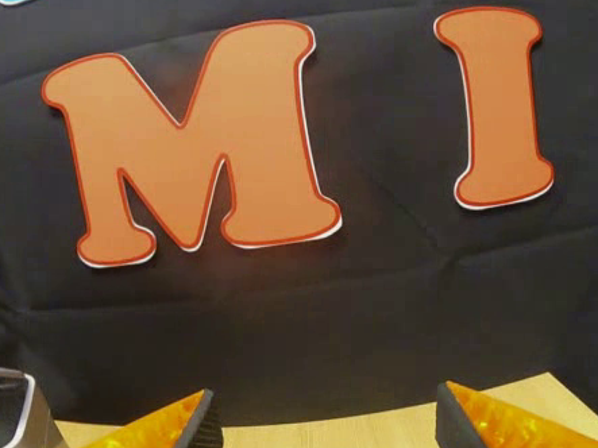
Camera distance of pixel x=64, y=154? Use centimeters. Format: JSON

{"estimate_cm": 56.3}

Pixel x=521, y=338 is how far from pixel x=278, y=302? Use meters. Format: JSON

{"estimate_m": 0.427}

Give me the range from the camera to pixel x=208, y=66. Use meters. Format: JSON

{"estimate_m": 0.540}

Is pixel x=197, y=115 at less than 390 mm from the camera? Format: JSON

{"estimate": false}

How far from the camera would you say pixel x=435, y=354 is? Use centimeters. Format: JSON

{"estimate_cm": 66.0}

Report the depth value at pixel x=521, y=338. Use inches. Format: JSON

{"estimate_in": 26.1}

